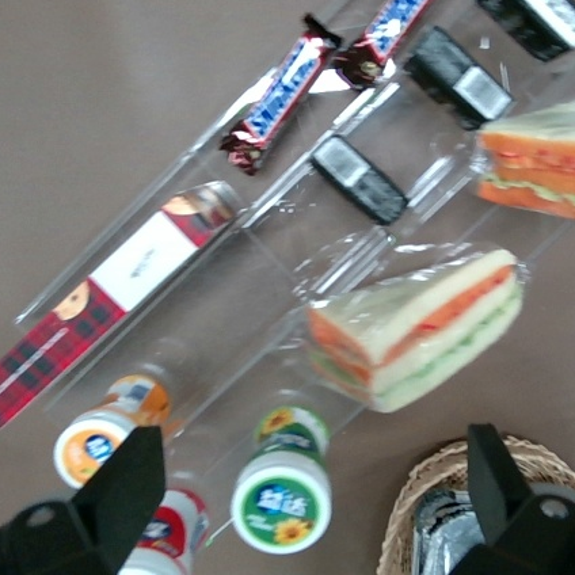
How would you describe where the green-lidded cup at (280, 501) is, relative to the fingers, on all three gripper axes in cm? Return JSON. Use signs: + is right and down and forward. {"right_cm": -3.2, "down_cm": 10.4, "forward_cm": 12.4}
